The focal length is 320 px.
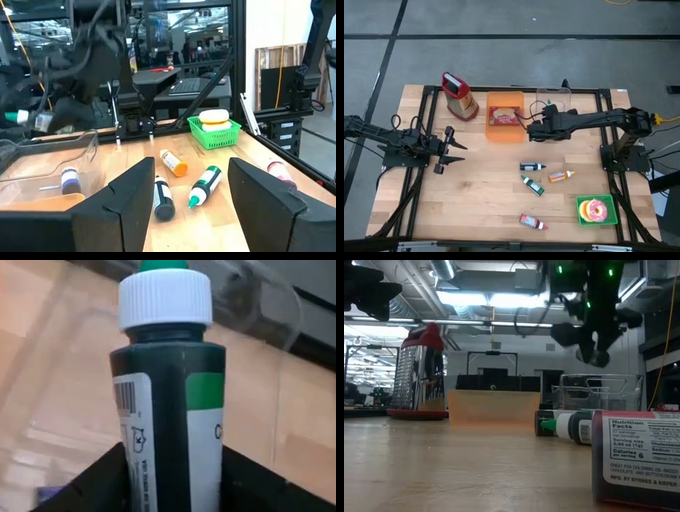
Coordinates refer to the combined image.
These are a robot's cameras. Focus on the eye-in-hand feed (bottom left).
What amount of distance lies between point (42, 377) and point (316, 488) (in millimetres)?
279

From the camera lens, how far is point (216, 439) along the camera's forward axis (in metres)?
0.082

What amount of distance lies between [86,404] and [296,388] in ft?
0.772

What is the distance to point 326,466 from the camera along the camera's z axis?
33.8 cm

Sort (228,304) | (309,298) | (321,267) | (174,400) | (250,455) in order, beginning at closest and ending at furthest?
(174,400) → (250,455) → (228,304) → (309,298) → (321,267)

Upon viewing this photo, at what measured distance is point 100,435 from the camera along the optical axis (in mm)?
255

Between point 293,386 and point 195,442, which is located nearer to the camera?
point 195,442

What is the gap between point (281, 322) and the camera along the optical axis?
37.4 cm

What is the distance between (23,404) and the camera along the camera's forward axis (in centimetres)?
24.0

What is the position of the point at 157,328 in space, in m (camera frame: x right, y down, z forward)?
(-0.003, -0.014, 0.079)

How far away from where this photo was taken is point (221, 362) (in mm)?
84

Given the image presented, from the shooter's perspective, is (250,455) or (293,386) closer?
(250,455)

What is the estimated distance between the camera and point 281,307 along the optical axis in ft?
1.189

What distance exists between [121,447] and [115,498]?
0.082 feet

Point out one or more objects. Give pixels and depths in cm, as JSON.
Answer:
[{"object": "dark green bottle", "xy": [168, 404], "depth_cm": 7.6}]

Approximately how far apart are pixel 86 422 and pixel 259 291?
227 millimetres

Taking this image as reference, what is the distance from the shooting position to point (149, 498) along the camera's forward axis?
79 mm

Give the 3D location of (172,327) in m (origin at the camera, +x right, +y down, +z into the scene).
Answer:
(0.001, -0.014, 0.079)
